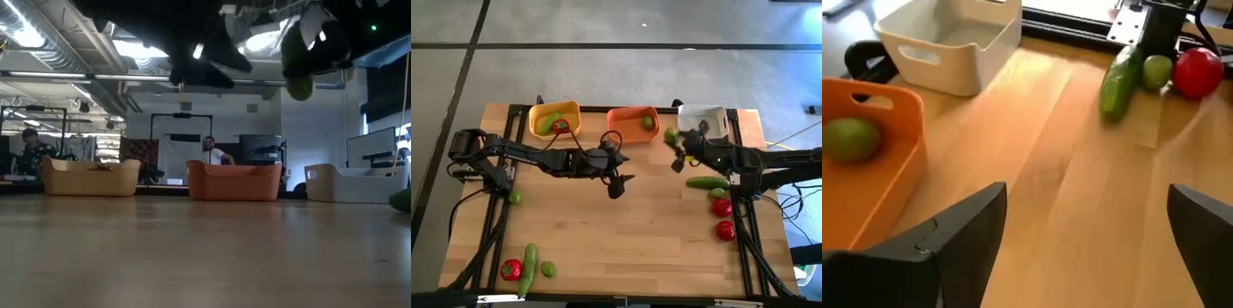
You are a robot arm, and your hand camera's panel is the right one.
Check whether the lime at pixel 849,138 sits less than 500 millimetres away from the jaw tips. Return a boolean. True
